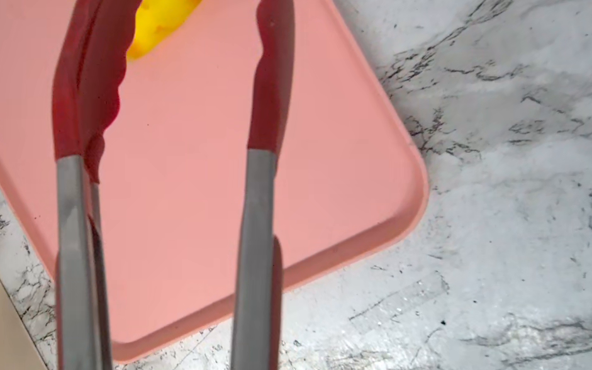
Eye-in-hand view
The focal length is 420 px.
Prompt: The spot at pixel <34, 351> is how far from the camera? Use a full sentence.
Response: From the lens, the spot at pixel <34, 351> is about 33 centimeters away.

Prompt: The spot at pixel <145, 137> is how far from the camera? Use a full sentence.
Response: From the lens, the spot at pixel <145, 137> is about 28 centimeters away.

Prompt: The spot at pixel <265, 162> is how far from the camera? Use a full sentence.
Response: From the lens, the spot at pixel <265, 162> is about 9 centimeters away.

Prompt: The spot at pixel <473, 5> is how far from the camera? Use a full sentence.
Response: From the lens, the spot at pixel <473, 5> is about 25 centimeters away.

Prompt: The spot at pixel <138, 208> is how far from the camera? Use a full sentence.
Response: From the lens, the spot at pixel <138, 208> is about 29 centimeters away.

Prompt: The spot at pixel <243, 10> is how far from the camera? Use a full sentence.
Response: From the lens, the spot at pixel <243, 10> is about 26 centimeters away.

